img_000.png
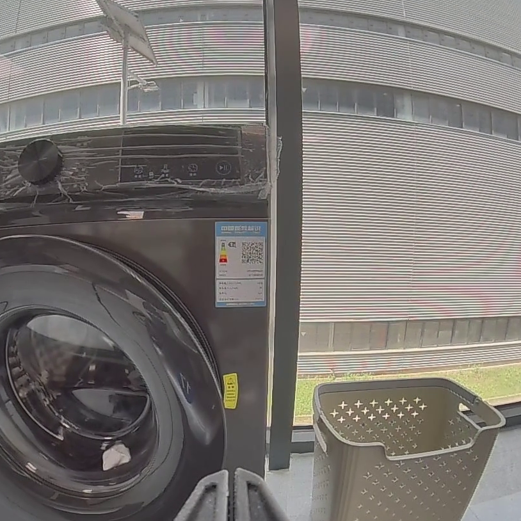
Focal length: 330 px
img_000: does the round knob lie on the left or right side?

left

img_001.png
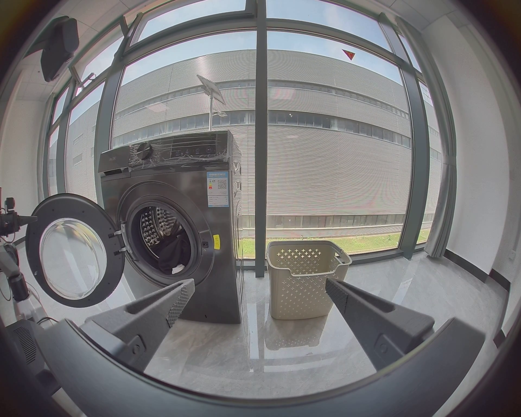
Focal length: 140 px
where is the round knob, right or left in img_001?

left

